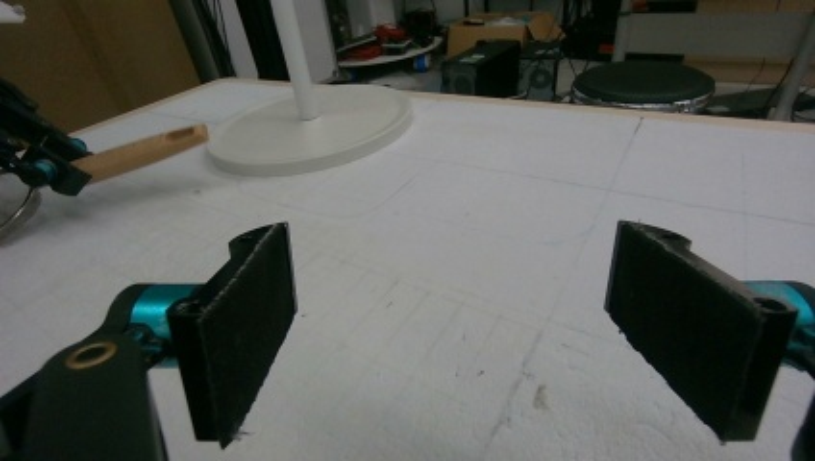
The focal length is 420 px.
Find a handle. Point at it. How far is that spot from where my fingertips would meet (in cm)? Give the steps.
Where the fingertips would meet: pixel (439, 262), depth ~ 11.2 cm
Handle: pixel (145, 152), depth ~ 32.6 cm
Ahead = object depth - fingertip depth = 32.6 - 11.2 = 21.4 cm
Right of the fingertips ~ -21.4 cm
Down from the fingertips ~ -7.0 cm
Distance = sqrt(ahead**2 + right**2 + down**2) = sqrt(21.4**2 + (-21.4)**2 + (-7.0)**2) = 31.1 cm
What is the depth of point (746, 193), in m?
0.239
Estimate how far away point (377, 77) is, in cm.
284.9
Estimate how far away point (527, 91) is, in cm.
179.6
